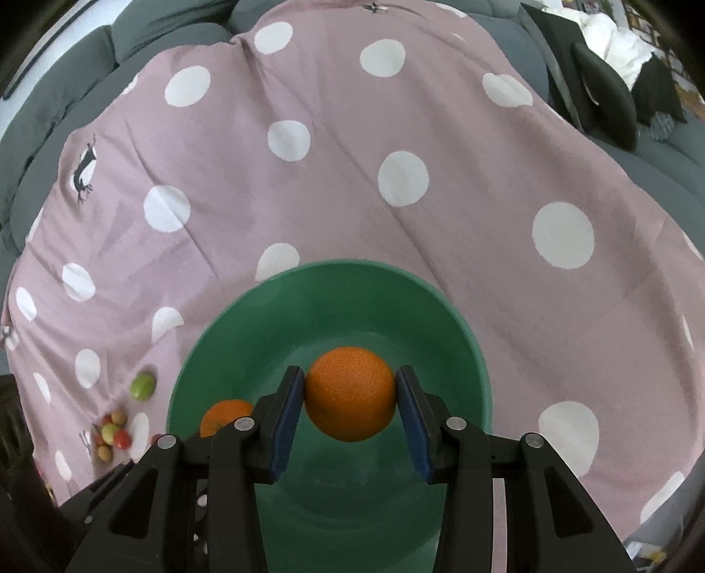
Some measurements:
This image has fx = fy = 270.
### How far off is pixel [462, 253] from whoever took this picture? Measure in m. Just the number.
0.260

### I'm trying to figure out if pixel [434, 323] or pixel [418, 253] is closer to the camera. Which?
pixel [434, 323]

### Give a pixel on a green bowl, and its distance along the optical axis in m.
[353, 282], 0.199 m

